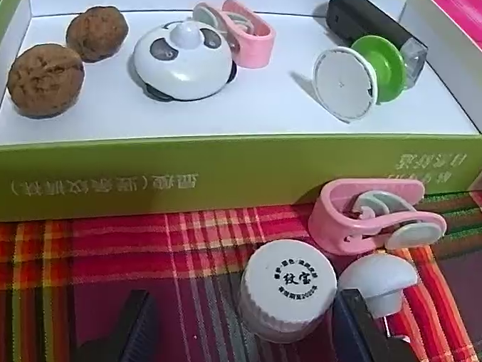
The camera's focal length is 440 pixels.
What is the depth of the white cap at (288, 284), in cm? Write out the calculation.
Physical size ≈ 3.1 cm
Edge pixels: (275, 343), (299, 240)
Apparent size = √((299 − 275)² + (343 − 240)²) = 106 px
Distance from the camera = focal length × physical size / apparent size = 440 × 3.1 / 106 = 12.9 cm
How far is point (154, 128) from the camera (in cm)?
17.3
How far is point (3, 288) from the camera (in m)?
0.12
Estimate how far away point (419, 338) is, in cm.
13.2
